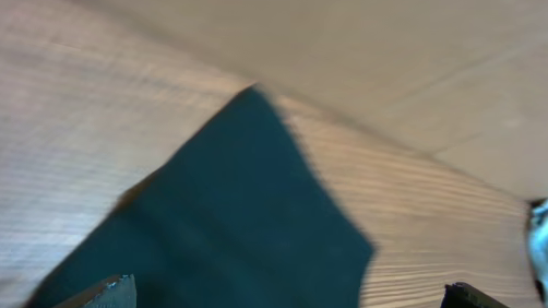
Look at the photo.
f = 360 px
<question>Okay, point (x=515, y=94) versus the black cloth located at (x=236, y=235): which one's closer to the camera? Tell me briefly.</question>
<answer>The black cloth located at (x=236, y=235) is closest.</answer>
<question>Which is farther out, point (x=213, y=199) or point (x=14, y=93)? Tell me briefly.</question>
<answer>Farther: point (x=213, y=199)</answer>
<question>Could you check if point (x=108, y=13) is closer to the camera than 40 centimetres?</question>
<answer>Yes</answer>
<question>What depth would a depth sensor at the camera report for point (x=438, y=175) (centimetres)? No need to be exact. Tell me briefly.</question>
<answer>It's 42 centimetres away.</answer>
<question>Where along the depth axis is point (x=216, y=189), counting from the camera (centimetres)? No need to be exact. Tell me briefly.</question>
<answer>Somewhere near 21 centimetres.</answer>
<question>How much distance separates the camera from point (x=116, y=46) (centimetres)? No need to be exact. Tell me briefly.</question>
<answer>The depth is 20 centimetres.</answer>
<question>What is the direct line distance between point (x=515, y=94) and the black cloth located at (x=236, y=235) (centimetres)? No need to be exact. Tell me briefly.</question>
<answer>Around 27 centimetres.</answer>
